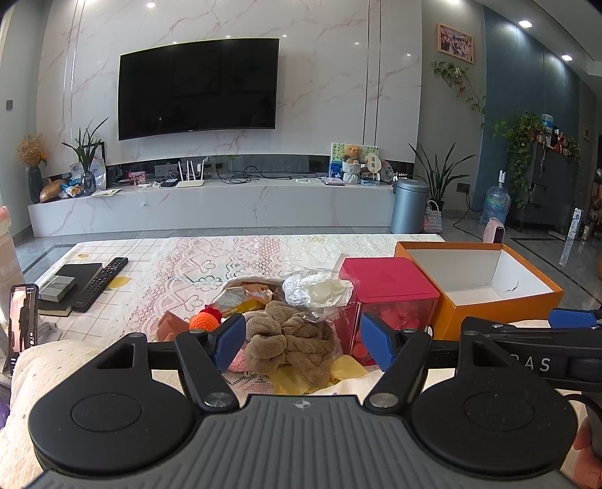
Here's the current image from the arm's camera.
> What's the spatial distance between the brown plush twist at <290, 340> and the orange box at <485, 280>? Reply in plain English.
That's roughly 50.6 centimetres.
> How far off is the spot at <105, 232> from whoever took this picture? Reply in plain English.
175.9 centimetres.
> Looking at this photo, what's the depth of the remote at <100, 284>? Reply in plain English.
The depth is 48.3 centimetres.
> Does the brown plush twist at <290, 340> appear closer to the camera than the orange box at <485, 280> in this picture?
yes
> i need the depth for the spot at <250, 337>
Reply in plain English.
30.6 centimetres.
